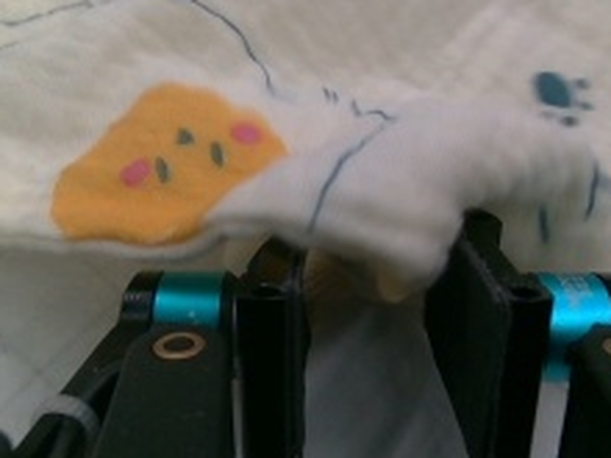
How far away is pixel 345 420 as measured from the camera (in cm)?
11.2

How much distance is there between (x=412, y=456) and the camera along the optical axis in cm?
10.9

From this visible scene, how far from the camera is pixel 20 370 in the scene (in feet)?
0.362

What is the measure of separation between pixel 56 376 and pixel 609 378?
0.294ft

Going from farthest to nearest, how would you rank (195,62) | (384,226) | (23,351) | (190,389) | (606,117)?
(606,117) → (195,62) → (23,351) → (384,226) → (190,389)

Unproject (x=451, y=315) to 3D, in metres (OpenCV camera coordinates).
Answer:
(0.022, 0.013, 0.090)

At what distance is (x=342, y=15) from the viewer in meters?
0.157

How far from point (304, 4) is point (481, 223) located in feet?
0.290

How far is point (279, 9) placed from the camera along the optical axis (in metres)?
0.153

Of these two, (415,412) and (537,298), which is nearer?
(537,298)

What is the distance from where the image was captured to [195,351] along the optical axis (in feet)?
0.225

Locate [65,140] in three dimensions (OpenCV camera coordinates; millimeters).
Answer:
(-44, -16, 111)

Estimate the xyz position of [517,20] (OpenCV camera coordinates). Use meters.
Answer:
(0.060, -0.059, 0.168)

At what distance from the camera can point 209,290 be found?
0.081 meters

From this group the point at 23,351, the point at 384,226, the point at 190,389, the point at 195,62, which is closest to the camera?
the point at 190,389

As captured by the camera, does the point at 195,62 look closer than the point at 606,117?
Yes

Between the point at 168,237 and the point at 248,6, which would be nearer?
the point at 168,237

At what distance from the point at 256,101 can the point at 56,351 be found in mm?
63

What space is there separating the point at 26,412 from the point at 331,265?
61 millimetres

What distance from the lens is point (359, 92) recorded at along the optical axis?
143 mm

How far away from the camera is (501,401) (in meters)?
0.076

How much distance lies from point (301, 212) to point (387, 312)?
0.027 metres

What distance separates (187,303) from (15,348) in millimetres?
52
